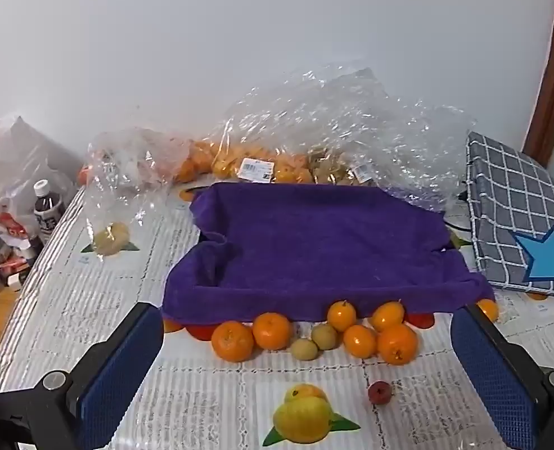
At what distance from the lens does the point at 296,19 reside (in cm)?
52.3

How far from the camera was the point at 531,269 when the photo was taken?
390 mm

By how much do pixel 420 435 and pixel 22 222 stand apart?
2.325 ft

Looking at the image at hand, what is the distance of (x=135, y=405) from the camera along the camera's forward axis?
277mm

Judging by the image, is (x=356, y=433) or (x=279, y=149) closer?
(x=356, y=433)

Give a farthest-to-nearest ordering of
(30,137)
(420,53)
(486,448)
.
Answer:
1. (420,53)
2. (30,137)
3. (486,448)

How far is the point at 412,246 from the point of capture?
461 mm

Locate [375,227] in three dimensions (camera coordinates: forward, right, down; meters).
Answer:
(0.491, 0.143, 0.004)

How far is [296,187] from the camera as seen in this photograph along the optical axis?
514mm

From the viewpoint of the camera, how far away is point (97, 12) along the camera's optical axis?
48.6cm

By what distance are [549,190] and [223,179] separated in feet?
1.994

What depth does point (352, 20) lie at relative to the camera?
1.718 feet

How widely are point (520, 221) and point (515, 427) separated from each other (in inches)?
21.15

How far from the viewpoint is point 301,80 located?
0.573 meters

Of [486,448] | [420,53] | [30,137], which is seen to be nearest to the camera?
[486,448]

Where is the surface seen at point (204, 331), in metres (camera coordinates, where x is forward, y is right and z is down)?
(0.352, -0.078, 0.113)

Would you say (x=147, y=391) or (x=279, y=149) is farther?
(x=279, y=149)

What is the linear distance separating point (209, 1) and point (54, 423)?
0.616 metres

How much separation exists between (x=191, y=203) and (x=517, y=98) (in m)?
0.717

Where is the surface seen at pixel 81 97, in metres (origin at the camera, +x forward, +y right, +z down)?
(0.584, -0.402, -0.249)

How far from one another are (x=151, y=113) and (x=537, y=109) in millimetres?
853

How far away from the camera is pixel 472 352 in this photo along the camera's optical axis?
0.291 feet
